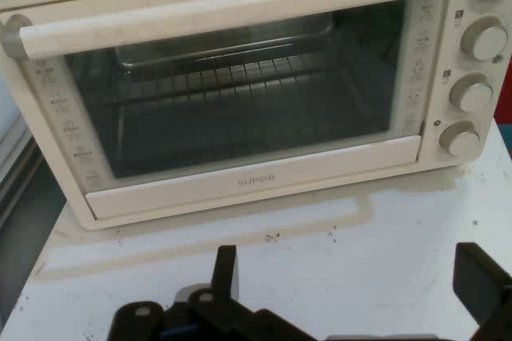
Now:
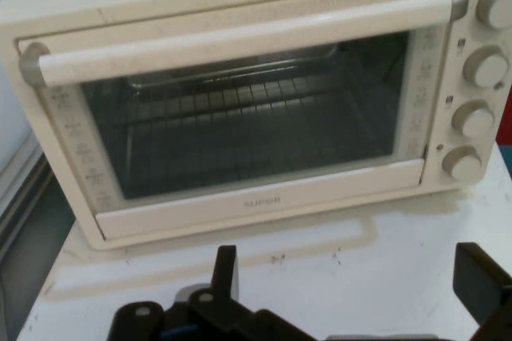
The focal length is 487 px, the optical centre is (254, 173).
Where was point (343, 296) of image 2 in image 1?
[338, 274]
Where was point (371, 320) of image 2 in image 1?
[366, 298]
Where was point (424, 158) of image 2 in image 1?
[421, 135]
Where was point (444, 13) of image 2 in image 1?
out of view
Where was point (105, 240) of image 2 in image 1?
[96, 220]
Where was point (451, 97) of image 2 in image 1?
[448, 71]
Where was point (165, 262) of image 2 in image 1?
[158, 241]
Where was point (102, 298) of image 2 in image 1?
[94, 278]
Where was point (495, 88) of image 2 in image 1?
[494, 61]
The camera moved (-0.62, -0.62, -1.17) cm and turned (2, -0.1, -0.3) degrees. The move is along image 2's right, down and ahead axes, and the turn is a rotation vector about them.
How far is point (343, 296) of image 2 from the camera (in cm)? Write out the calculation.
Same point in image 1: (338, 274)
Lens distortion: small
Without the rotation = (338, 274) rotated by (-2, 0.1, 0.3) degrees = (339, 292)
Parallax in x = 339 - 343 = -4 px, too small to triangulate
Depth by eye ≈ 52.6 cm
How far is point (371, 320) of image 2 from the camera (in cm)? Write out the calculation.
Same point in image 1: (366, 298)
Lens distortion: small
Without the rotation = (366, 298) rotated by (-2, 0.1, 0.3) degrees = (367, 317)
Parallax in x = 367 - 371 = -4 px, too small to triangulate
Depth by eye ≈ 49.9 cm
